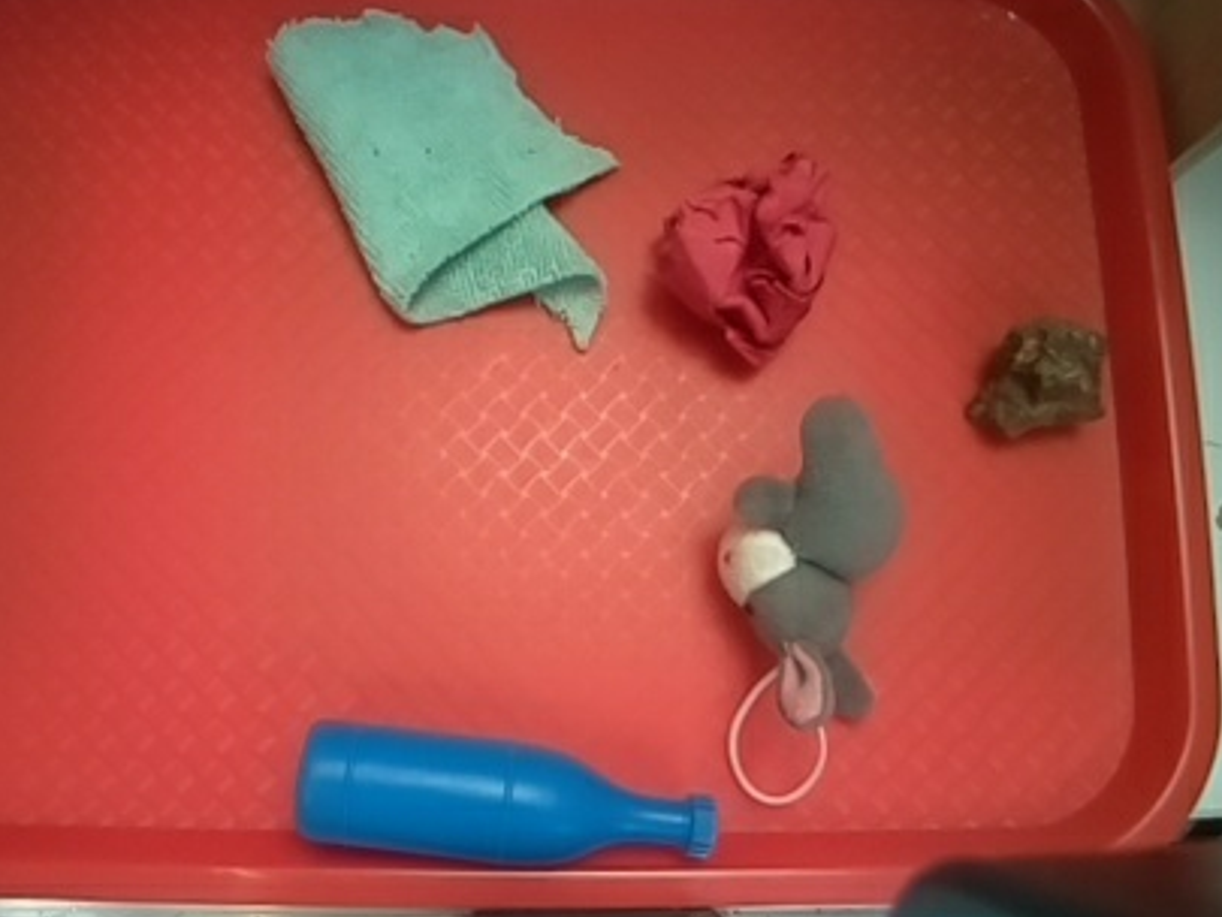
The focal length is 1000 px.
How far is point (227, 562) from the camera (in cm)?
29.3
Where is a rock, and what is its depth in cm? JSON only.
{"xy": [1039, 378], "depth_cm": 28.3}
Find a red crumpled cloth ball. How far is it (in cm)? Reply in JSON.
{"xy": [749, 257], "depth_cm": 27.8}
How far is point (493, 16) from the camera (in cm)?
31.4
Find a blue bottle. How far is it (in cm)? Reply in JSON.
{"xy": [505, 797], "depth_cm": 26.4}
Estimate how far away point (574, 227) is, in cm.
30.6
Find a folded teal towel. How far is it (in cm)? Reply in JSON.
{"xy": [445, 170], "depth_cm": 30.2}
